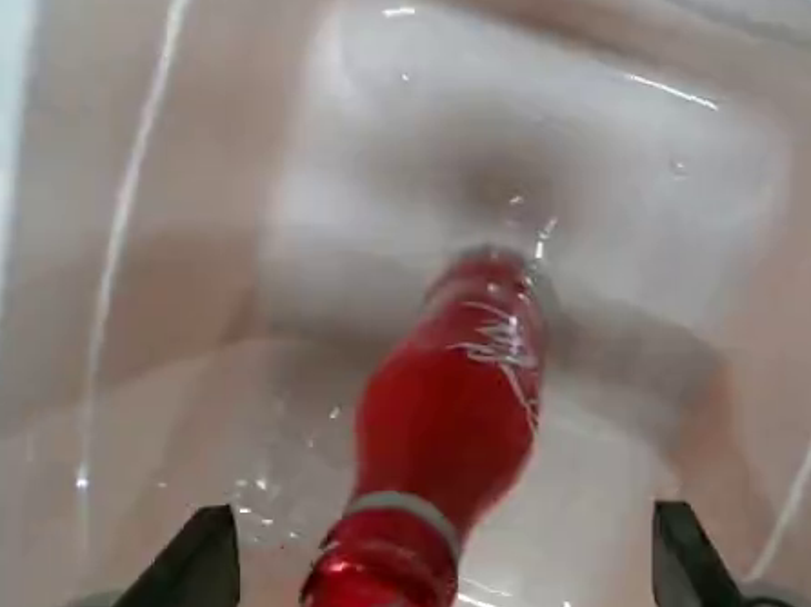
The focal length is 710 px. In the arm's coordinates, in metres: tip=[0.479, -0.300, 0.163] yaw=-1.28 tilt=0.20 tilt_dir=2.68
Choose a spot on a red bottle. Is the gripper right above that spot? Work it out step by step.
Red bottle: pixel (448, 413)
Where the gripper would land: (451, 507)
Gap right in the picture ~ -0.005 m
Gap up in the picture ~ 0.010 m
Picture right, in the arm's axes = (cos(yaw), sin(yaw)) = (cos(-1.28), sin(-1.28)) = (0.287, -0.958)
Picture up, in the arm's axes = (-sin(yaw), cos(yaw)) = (0.958, 0.287)
Move = gap right * picture right + gap up * picture up = -0.005 * (0.287, -0.958) + 0.010 * (0.958, 0.287) = (0.008, 0.008) m
Goal = tip + move = (0.479, -0.300) + (0.008, 0.008) = (0.487, -0.292) m
Distance to move = sqrt(0.008**2 + 0.008**2) = 0.011 m
Lined up (within 0.02 m)? 0.011 < 0.02, so yes
